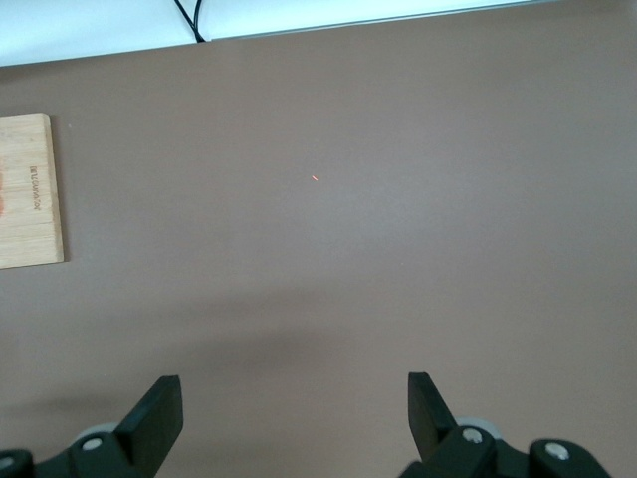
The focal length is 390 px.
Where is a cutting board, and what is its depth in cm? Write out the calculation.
Position in the image: (30, 211)
Opposite edges: (19, 115), (32, 264)
Size in pixels = sqrt((32 - 19)^2 + (264 - 115)^2) = 150 px
True size: about 23.7 cm
Depth = focal length * true size / size in pixels = 390 * 23.7 / 150 = 61.6 cm
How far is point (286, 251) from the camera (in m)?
0.61
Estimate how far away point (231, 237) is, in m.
0.61
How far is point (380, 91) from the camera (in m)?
0.61
